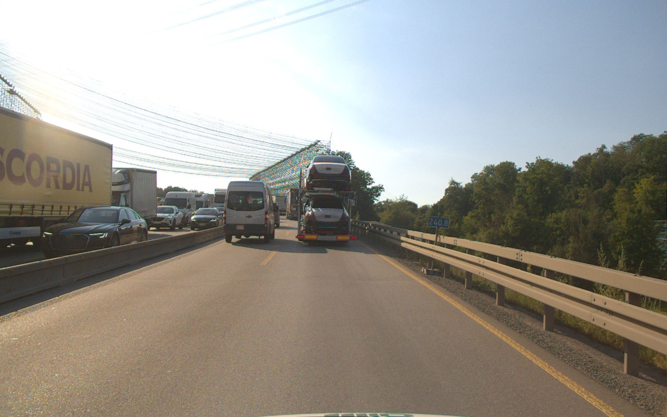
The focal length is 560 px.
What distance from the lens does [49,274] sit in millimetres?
10094

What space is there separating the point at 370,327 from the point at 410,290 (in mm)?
3525

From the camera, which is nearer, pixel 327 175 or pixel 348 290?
pixel 348 290

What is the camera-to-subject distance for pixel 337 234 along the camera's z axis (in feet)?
79.2

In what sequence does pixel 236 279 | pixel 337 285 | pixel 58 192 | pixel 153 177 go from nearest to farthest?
pixel 337 285
pixel 236 279
pixel 58 192
pixel 153 177

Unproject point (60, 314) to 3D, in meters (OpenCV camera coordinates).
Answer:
(-3.98, 1.49, 8.01)

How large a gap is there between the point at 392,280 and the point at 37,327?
720 centimetres

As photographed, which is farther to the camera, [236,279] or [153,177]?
[153,177]

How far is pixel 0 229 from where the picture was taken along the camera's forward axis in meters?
15.5

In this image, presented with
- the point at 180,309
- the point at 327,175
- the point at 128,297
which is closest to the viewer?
the point at 180,309

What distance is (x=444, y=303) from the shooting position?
9.08 meters

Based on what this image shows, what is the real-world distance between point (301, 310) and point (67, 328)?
10.2 feet

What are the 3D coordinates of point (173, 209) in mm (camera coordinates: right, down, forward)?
(-10970, 287, 37286)

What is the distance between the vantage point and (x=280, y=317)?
7.92 metres

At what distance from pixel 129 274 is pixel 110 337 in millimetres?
6438

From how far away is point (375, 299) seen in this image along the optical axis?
9475 mm

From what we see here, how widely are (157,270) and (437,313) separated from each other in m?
7.97

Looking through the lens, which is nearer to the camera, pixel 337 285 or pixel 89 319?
pixel 89 319

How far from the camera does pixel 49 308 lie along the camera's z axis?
8433 millimetres

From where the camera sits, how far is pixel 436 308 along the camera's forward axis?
342 inches

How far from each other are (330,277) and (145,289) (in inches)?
158

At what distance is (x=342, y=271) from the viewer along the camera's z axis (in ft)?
45.4

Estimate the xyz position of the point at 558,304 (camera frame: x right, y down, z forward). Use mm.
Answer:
(2604, 1125, 6656)
